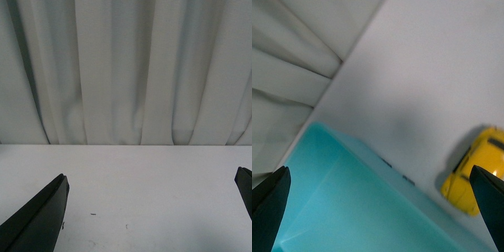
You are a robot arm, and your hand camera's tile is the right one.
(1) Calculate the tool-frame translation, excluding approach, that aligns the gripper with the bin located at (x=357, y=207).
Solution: 8 mm left, 200 mm down
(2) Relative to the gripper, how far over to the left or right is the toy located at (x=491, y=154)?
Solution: 134 mm right
